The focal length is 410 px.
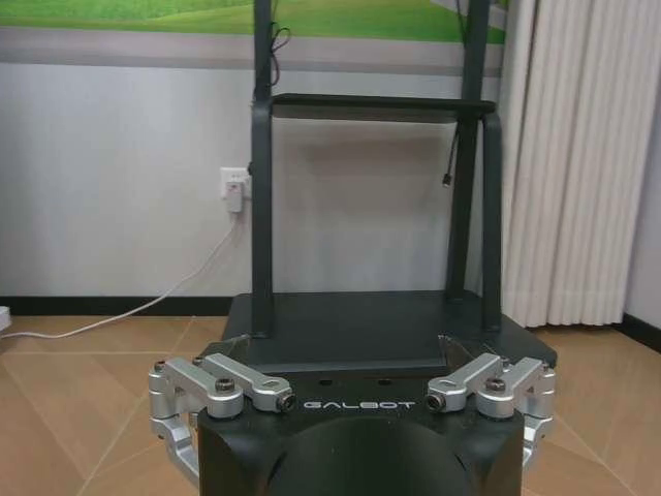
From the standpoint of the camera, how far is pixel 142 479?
1.947 ft

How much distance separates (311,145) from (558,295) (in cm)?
78.9

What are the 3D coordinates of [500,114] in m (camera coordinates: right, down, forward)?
(0.457, -0.360, 1.053)

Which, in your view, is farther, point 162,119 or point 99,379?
point 162,119

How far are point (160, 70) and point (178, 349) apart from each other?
0.72 meters

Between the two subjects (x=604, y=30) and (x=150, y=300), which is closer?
(x=604, y=30)

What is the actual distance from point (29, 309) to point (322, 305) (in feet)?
2.80

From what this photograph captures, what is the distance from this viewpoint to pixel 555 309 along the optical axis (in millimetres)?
1101

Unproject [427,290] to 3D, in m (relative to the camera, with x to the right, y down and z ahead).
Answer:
(0.298, 0.117, 1.192)

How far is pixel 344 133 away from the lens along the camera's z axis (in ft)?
3.64

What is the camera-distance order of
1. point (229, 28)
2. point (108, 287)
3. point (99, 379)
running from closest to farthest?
point (99, 379) < point (229, 28) < point (108, 287)

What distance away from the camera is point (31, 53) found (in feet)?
3.33

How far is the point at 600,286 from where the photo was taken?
109.1 cm

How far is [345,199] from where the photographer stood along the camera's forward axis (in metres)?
1.15

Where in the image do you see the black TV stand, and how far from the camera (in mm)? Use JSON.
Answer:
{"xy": [367, 311], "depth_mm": 1033}

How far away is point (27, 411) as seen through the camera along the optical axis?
74.0 cm

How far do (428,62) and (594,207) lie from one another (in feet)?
1.91

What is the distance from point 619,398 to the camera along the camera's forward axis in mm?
829
